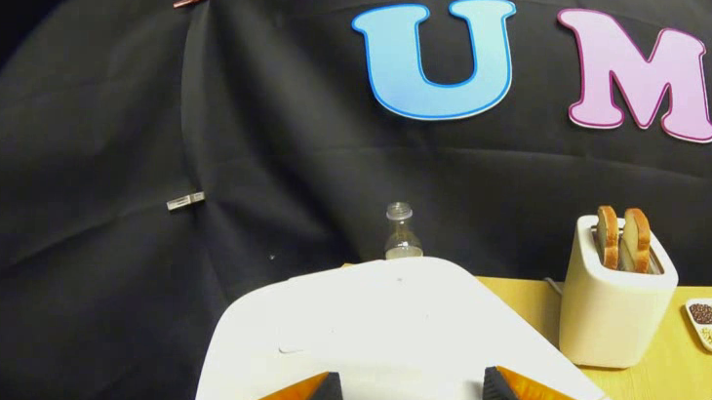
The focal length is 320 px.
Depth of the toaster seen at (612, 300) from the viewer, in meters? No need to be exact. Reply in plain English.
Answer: Somewhere near 0.23 m.
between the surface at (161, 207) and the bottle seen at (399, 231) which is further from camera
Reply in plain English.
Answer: The surface at (161, 207) is further.
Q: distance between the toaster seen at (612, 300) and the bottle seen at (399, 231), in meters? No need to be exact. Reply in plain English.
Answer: roughly 0.33 m
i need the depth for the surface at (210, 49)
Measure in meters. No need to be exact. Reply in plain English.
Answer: 0.71 m.
